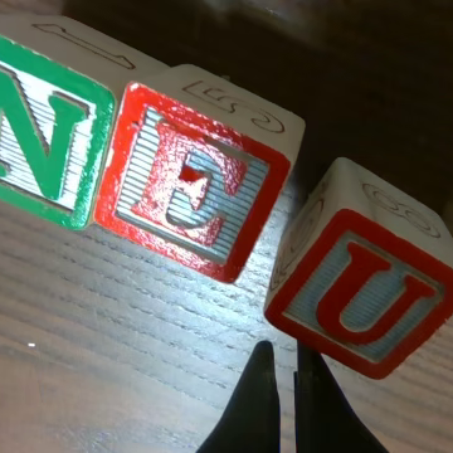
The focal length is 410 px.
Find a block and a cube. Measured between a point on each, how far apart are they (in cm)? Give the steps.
Block: pixel (39, 73), depth ≈ 6.7 cm
Cube: pixel (206, 140), depth ≈ 6.8 cm
Gap across the image ≈ 3.0 cm
Depth gap = 6.8 - 6.7 = 0.1 cm
Distance = sqrt(gap across the image^2 + depth gap^2) = sqrt(3.0^2 + 0.1^2) = 3.0 cm
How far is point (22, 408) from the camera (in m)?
0.154
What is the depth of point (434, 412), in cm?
12.7
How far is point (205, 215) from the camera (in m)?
0.074
